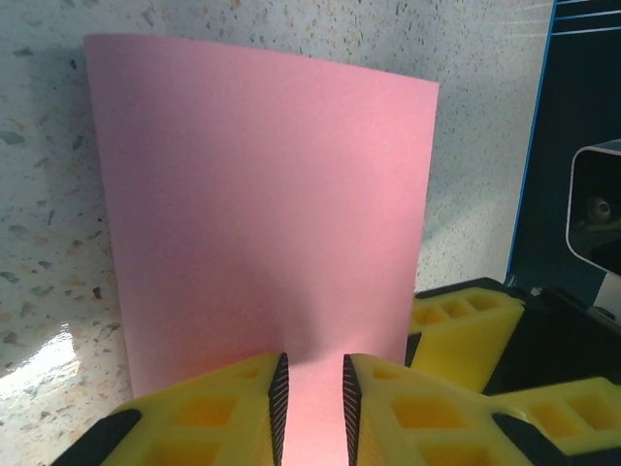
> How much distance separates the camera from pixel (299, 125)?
Somewhere near 8.3 cm.
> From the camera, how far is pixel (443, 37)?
23.4 cm.
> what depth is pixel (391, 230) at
10.2 cm from the camera.
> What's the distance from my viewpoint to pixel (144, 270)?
I'd estimate 8.2 cm.
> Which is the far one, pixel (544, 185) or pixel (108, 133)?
Pixel (544, 185), I'd say.
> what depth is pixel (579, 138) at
It's roughly 53.2 cm from the lens.
